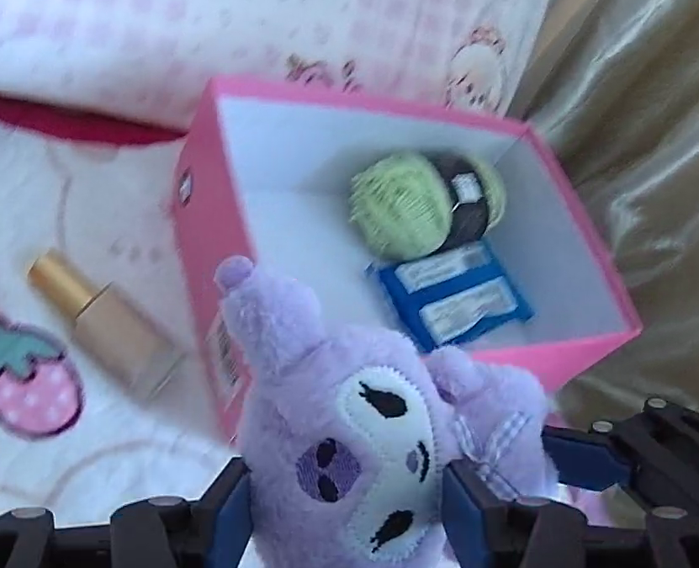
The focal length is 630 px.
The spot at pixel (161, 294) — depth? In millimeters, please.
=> 396
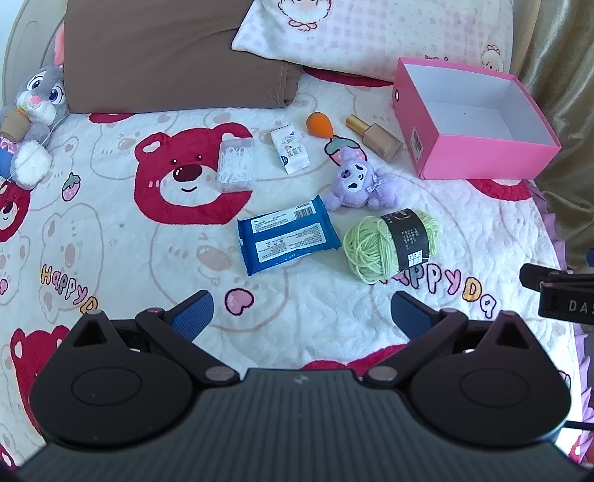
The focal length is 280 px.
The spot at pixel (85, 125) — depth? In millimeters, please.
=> 518
